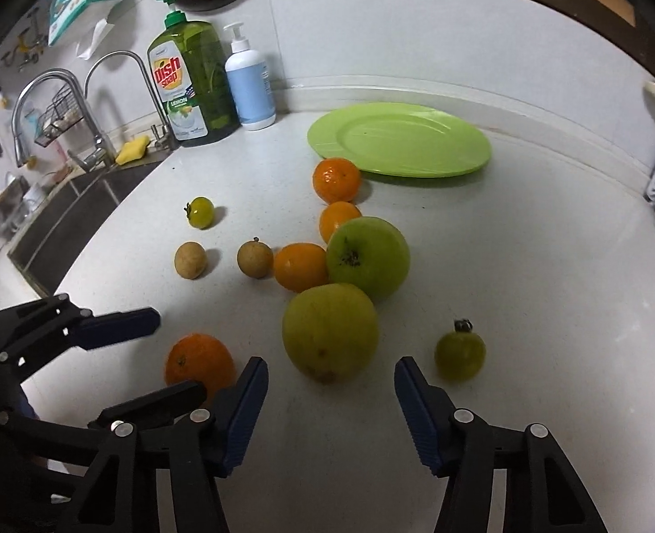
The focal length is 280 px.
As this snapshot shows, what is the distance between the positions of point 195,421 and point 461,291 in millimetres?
171

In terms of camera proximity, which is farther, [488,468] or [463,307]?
[463,307]

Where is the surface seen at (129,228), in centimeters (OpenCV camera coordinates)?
(-24.3, -5.1, 27.3)

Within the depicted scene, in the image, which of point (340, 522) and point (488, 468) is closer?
point (488, 468)

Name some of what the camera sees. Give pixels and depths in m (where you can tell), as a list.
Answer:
- yellow-green apple [329,331]: 0.112 m
- greenish tomato [459,353]: 0.122 m
- sink [73,213]

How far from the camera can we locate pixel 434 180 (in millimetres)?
253

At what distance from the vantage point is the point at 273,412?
0.135 m

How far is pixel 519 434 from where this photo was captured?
60mm

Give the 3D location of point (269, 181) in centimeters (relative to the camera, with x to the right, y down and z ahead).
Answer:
(-6.2, -9.1, 28.0)

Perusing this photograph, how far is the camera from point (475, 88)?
0.310 meters

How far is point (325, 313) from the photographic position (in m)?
0.116

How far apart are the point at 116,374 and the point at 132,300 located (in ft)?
0.229

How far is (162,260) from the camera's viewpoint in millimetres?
226

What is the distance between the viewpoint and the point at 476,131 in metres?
0.287

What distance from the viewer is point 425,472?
105 mm

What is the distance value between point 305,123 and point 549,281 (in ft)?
1.230

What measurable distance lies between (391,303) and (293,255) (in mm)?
69

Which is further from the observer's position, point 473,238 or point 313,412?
point 473,238
